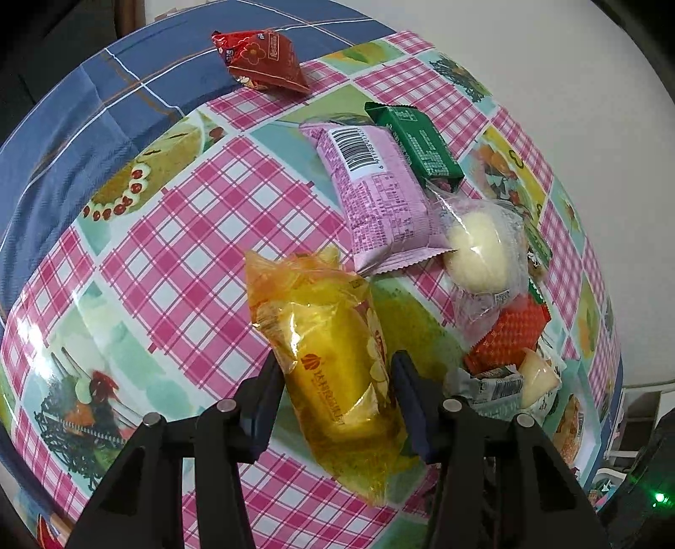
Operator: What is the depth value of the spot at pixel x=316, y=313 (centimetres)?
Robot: The spot at pixel x=316, y=313 sits about 9.1 centimetres away.
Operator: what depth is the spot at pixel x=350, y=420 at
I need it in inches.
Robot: 3.6 inches or so.
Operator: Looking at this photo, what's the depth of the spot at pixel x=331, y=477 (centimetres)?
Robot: Maybe 12.2 centimetres.
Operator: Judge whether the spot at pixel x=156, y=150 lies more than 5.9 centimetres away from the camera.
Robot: Yes.
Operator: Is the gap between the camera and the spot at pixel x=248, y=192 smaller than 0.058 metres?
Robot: No.
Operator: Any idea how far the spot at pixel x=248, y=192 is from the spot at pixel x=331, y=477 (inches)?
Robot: I'd say 6.8 inches.
